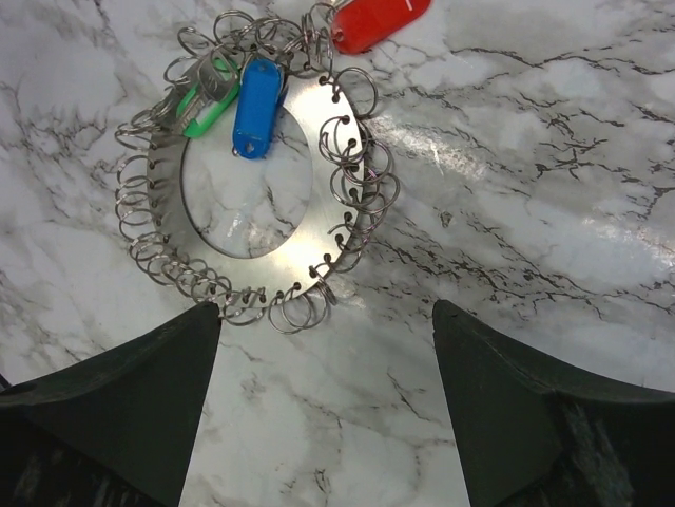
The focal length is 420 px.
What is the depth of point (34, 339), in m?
0.310
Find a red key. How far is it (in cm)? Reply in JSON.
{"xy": [364, 21], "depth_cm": 18.6}
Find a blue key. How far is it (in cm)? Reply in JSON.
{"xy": [264, 79], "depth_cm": 20.2}
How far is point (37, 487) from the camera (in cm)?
6.4
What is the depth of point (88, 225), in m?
0.275
